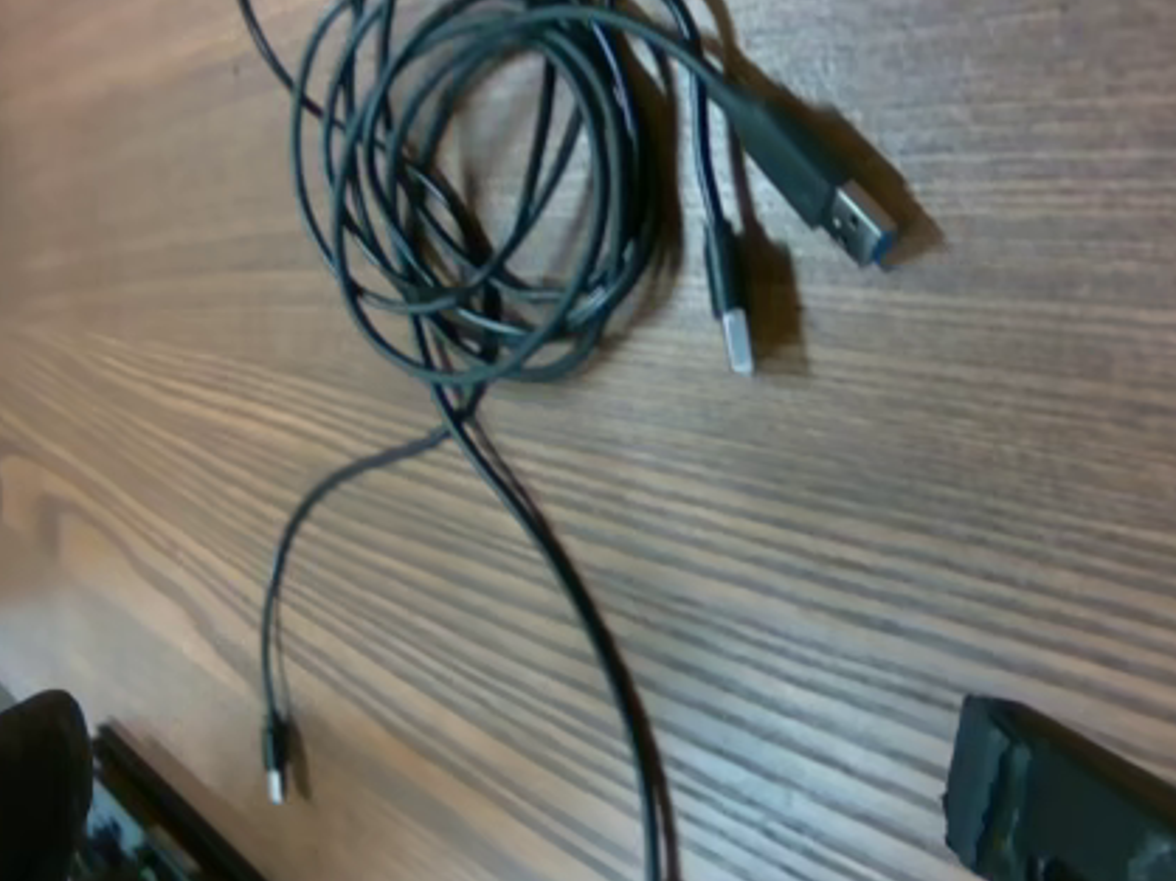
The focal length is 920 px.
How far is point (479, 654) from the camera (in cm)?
27.8
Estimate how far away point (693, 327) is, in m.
0.21
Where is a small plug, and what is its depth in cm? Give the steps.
Position in the image: (828, 198)
Opposite edges: (737, 95), (882, 257)
Apparent span = √((882 - 737)² + (257 - 95)²) = 217 px
Physical span ≈ 4.4 cm
Depth = focal length × physical span / apparent span = 920 × 4.4 / 217 = 18.7 cm
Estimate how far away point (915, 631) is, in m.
0.18
